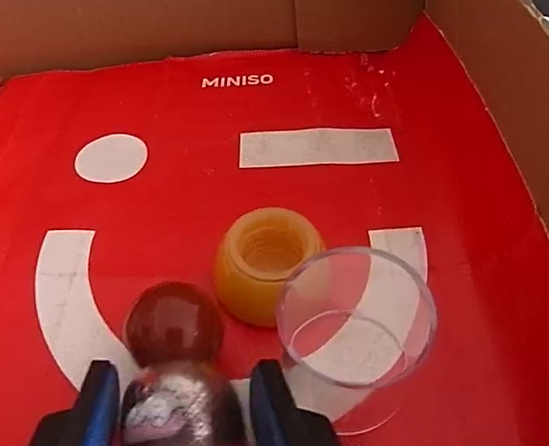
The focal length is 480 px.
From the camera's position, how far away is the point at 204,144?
0.20 m

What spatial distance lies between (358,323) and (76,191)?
0.12 metres

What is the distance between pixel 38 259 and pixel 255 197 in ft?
0.28

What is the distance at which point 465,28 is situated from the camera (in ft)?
0.57

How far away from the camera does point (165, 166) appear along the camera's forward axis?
19.1 centimetres

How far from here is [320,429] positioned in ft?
0.29

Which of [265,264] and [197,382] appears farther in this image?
[265,264]

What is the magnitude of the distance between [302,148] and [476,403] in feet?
0.40

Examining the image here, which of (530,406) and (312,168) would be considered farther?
(312,168)

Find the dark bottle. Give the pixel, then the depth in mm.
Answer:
(185,413), 95 mm

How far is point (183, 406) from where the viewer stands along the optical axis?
96 mm

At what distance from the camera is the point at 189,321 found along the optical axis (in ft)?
0.39

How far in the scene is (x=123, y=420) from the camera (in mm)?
98

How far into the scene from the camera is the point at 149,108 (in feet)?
0.71

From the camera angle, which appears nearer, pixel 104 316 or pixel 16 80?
pixel 104 316

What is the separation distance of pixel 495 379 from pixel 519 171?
0.07 metres

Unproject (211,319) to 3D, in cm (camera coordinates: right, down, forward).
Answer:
(-1.6, 2.5, 12.2)

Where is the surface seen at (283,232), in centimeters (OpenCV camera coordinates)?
(0.3, 0.3, 14.2)
